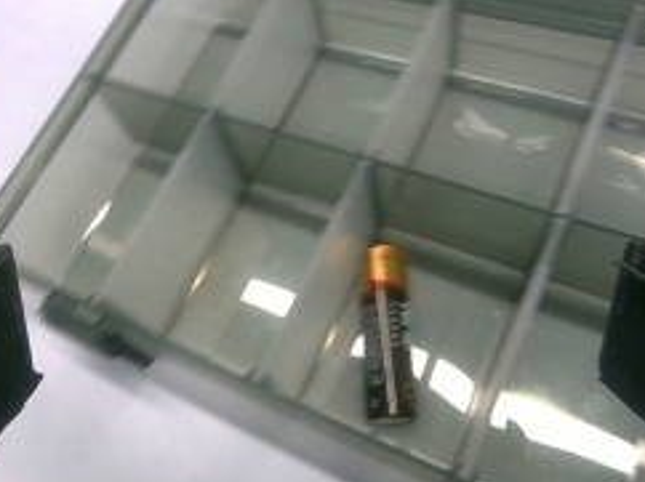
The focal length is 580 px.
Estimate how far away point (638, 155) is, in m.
0.174
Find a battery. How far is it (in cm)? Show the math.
Location: (387, 360)
Opposite edges: (383, 245), (391, 421)
Apparent size = √((391 - 383)² + (421 - 245)²) = 176 px
Real size ≈ 4.9 cm
Depth = focal length × real size / apparent size = 580 × 4.9 / 176 = 16.1 cm
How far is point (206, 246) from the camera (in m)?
0.190
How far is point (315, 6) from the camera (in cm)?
19.9
